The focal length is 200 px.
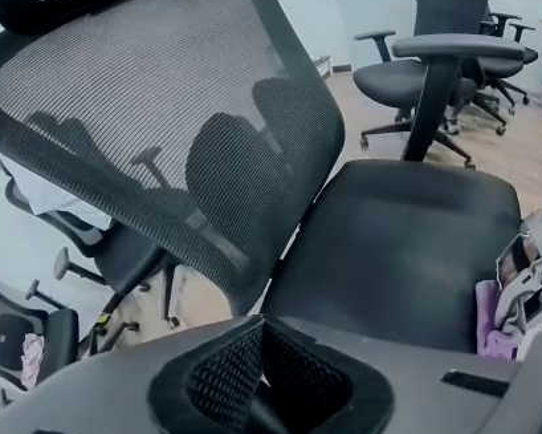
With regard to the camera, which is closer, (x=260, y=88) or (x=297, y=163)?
(x=260, y=88)

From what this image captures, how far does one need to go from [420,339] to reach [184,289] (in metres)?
1.082

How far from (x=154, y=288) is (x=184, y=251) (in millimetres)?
1176

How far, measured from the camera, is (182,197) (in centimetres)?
21.5

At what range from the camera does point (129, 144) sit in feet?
0.572

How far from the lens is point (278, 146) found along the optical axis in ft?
1.024

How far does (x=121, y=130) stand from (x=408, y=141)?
0.558m

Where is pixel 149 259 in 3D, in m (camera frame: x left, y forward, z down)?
(0.444, 0.653, 0.155)

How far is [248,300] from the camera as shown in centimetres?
29.6

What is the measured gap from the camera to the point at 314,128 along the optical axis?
1.192 ft

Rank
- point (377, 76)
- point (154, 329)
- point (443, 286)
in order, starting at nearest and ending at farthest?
point (443, 286)
point (377, 76)
point (154, 329)

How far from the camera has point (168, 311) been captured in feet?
3.176

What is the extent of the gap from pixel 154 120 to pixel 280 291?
0.343 metres

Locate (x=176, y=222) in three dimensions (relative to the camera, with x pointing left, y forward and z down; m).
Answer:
(0.104, 0.208, 0.006)

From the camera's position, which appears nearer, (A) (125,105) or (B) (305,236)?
(A) (125,105)

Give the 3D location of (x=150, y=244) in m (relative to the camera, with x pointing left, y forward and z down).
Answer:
(0.452, 0.678, 0.104)

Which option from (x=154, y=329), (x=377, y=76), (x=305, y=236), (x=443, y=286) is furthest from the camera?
(x=154, y=329)

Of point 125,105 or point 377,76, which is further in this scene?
point 377,76

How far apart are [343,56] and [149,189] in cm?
285.3

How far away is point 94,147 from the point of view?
0.151m

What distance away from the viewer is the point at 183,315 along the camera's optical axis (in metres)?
0.926

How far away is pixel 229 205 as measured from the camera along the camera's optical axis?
25.7 centimetres

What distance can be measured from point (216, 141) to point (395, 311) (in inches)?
14.05
